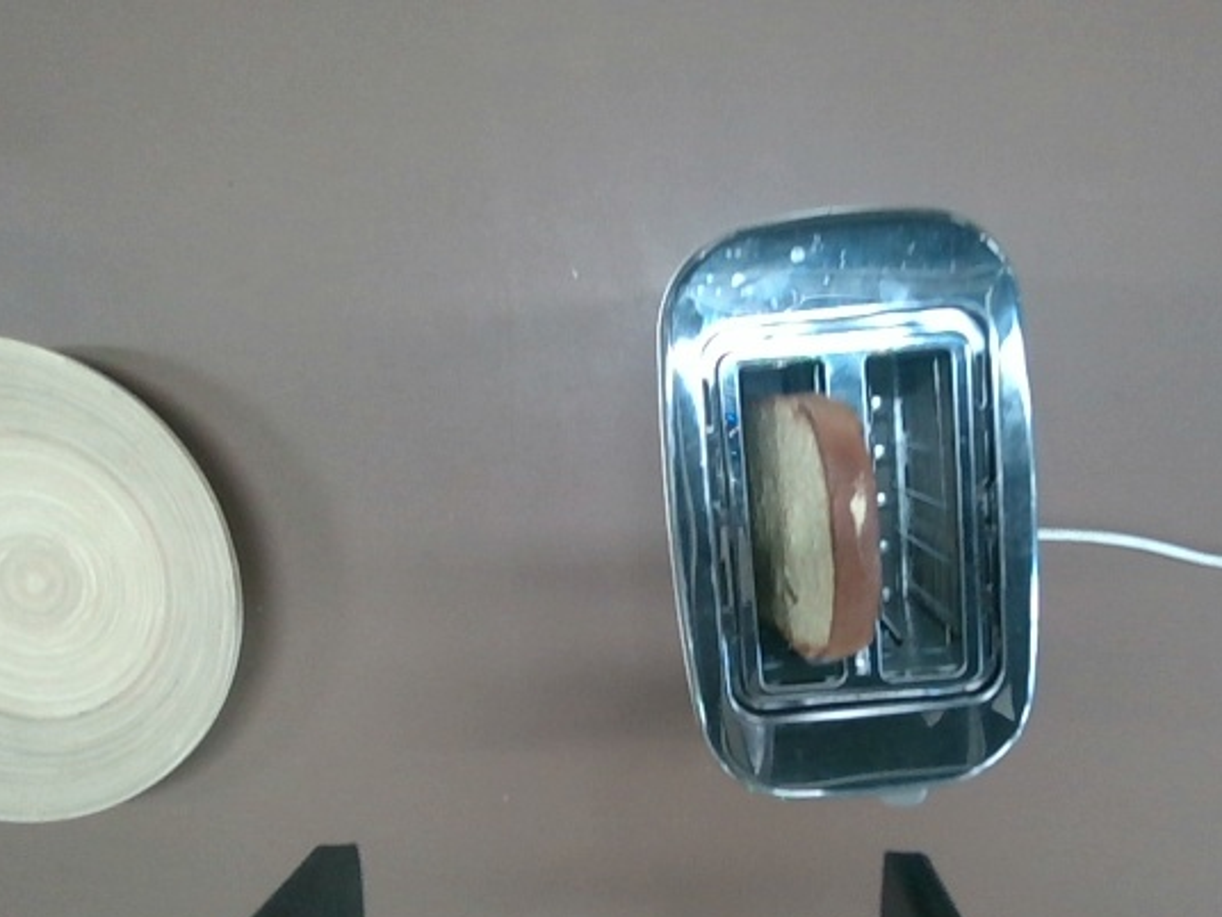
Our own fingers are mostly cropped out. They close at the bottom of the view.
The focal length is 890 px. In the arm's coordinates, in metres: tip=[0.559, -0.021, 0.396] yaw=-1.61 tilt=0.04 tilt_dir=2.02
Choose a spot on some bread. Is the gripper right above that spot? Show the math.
Bread: pixel (810, 525)
Going straight down, the gripper lands at: (677, 620)
Error right in the image ≈ 0.053 m
Error up in the image ≈ 0.046 m
Image right, in the arm's axes = (cos(yaw), sin(yaw)) = (cos(-1.61), sin(-1.61)) = (-0.039, -0.999)
Image up, in the arm's axes = (-sin(yaw), cos(yaw)) = (0.999, -0.039)
Move = error right * image right + error up * image up = 0.053 * (-0.039, -0.999) + 0.046 * (0.999, -0.039) = (0.044, -0.055) m
Target = tip + move = (0.559, -0.021) + (0.044, -0.055) = (0.603, -0.076) m
Length of the move = sqrt(0.044^2 + (-0.055)^2) = 0.070 m
Lined up (within 0.02 m)? 0.070 >= 0.02, so no
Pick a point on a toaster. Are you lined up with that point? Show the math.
Toaster: pixel (849, 274)
Going straight down, the gripper lands at: (677, 620)
Error right in the image ≈ 0.070 m
Error up in the image ≈ 0.143 m
Image right, in the arm's axes = (cos(yaw), sin(yaw)) = (cos(-1.61), sin(-1.61)) = (-0.039, -0.999)
Image up, in the arm's axes = (-sin(yaw), cos(yaw)) = (0.999, -0.039)
Move = error right * image right + error up * image up = 0.070 * (-0.039, -0.999) + 0.143 * (0.999, -0.039) = (0.140, -0.076) m
Target = tip + move = (0.559, -0.021) + (0.140, -0.076) = (0.699, -0.097) m
Length of the move = sqrt(0.140^2 + (-0.076)^2) = 0.159 m
Lined up (within 0.02 m)? 0.159 >= 0.02, so no
